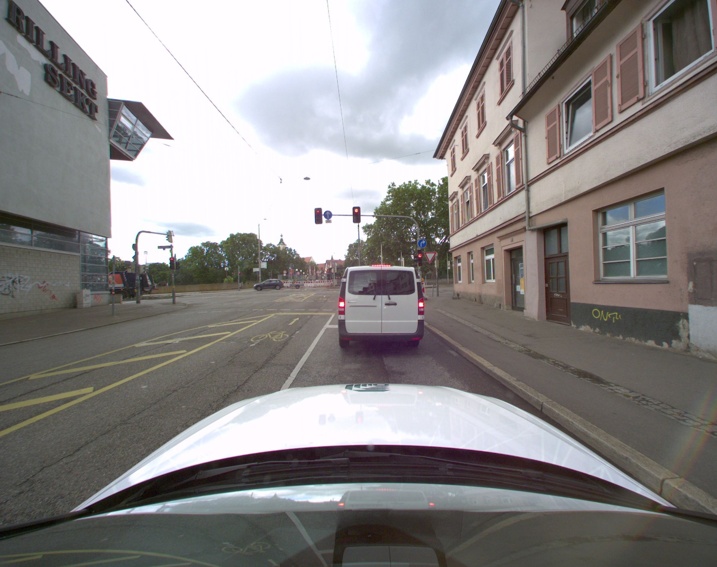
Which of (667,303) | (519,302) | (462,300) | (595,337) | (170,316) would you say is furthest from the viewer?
(462,300)

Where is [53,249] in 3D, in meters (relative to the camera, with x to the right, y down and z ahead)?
(-17.64, -1.84, 15.28)

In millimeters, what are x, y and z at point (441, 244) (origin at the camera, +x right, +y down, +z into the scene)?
(15235, -7254, 52217)

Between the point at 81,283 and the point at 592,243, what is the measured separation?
25827 mm

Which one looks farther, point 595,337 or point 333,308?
point 333,308

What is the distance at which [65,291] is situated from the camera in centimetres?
1582

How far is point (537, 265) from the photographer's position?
9.00 metres

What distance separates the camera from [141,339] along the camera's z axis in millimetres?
7370

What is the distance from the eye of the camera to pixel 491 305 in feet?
41.9

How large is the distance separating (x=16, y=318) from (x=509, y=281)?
73.9 feet

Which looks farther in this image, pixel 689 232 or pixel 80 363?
pixel 80 363

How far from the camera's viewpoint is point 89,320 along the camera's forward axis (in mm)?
12070

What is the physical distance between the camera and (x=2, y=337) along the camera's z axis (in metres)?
8.62

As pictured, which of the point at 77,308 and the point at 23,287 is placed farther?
the point at 77,308

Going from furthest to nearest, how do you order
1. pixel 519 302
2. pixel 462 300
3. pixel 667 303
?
1. pixel 462 300
2. pixel 519 302
3. pixel 667 303

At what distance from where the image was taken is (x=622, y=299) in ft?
20.1

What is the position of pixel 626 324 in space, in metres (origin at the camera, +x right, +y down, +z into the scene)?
(5.93, 0.93, 6.04)

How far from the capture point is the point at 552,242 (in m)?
8.66

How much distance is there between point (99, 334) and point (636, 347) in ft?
46.8

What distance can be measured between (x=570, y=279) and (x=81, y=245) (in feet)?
84.4

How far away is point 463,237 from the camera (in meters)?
16.6

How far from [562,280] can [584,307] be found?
57.7 inches

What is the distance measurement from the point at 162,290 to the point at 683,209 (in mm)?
54501
